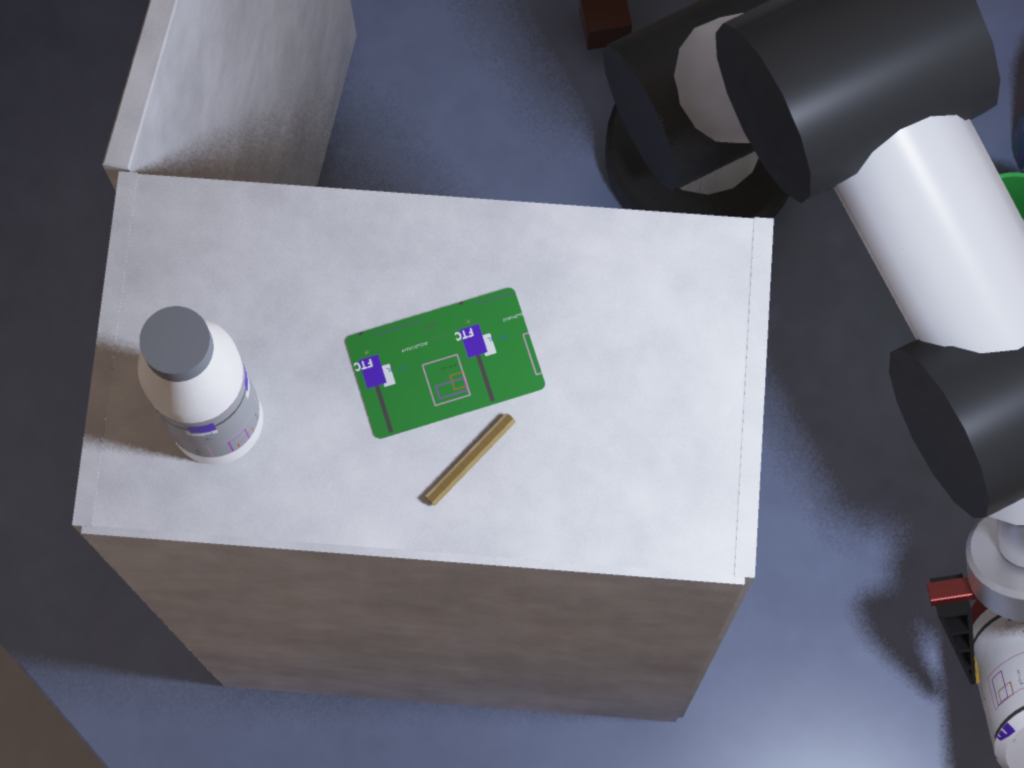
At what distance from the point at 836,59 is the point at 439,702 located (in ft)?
1.922

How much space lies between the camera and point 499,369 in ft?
3.663

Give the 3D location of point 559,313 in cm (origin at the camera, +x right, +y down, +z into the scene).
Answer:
(2.3, -3.4, 112.5)

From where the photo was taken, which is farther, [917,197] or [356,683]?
[356,683]

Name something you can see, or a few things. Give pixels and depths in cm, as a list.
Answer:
- cube (604,21): 170.5 cm
- bottle (198,386): 100.0 cm

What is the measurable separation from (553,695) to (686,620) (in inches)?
13.29

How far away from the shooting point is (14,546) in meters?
1.638

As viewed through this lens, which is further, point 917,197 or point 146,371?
point 917,197

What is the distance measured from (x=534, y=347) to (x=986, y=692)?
1.671 feet

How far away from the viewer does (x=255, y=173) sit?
1.465 meters

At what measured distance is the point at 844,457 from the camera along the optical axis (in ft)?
5.415

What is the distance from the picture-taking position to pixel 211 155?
1.326 metres

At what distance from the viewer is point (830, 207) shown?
5.578ft

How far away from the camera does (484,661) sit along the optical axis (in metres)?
1.396

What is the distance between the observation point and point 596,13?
1707mm

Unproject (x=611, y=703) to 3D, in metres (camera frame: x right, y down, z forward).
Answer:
(0.066, 0.212, 1.535)

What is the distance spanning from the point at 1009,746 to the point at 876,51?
47.4 cm

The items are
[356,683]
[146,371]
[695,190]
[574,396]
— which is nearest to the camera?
[146,371]
